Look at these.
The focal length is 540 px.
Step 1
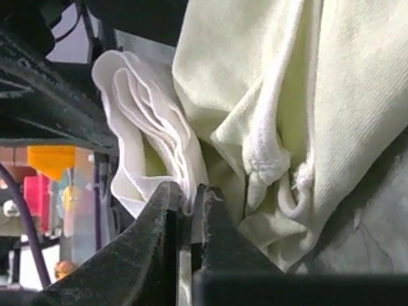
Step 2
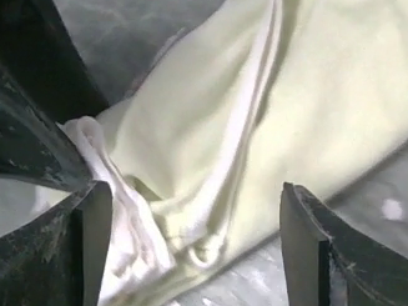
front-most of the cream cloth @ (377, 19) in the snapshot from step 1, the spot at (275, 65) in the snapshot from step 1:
the cream cloth @ (377, 19) in the snapshot from step 1
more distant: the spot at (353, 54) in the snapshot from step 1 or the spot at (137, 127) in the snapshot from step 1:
the spot at (137, 127) in the snapshot from step 1
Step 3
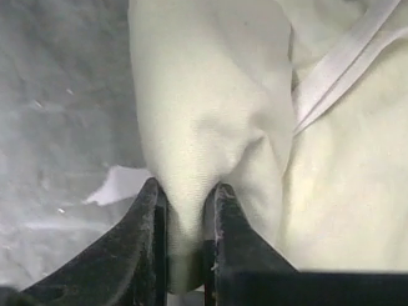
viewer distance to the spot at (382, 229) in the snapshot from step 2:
187 millimeters
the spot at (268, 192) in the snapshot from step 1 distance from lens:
135 millimeters
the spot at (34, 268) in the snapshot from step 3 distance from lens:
163 millimeters
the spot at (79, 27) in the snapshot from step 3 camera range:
176 millimeters
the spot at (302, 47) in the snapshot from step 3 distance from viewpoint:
166 millimeters
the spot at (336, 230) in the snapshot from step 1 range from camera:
127 millimeters
